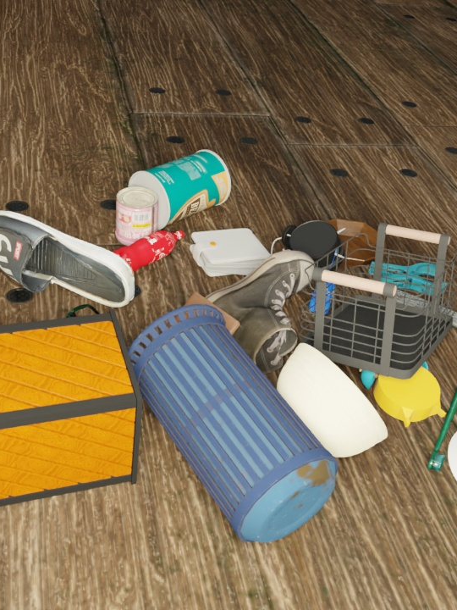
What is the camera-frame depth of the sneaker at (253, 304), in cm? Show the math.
Edges: (233, 335), (311, 280)
Real span across the view ≈ 13.5 cm
Span in the image = sqrt((311 - 233)^2 + (335 - 280)^2) = 95 px
Focal length ≈ 780 px
Distance = focal length * real span / span in the image = 780 * 13.5 / 95 = 110.8 cm
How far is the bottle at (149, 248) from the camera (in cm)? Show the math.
Edges: (125, 260), (184, 232)
Real span across the view ≈ 10.2 cm
Span in the image = sqrt((184 - 125)^2 + (260 - 232)^2) = 65 px
Distance = focal length * real span / span in the image = 780 * 10.2 / 65 = 122.4 cm
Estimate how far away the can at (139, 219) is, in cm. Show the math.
Edges: (130, 186), (130, 244)
Real span across the view ≈ 9.4 cm
Span in the image = 244 - 186 = 58 px
Distance = focal length * real span / span in the image = 780 * 9.4 / 58 = 126.4 cm
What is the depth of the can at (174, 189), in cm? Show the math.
Edges: (129, 186), (214, 152)
Real span across the view ≈ 15.5 cm
Span in the image = sqrt((214 - 129)^2 + (186 - 152)^2) = 92 px
Distance = focal length * real span / span in the image = 780 * 15.5 / 92 = 131.4 cm
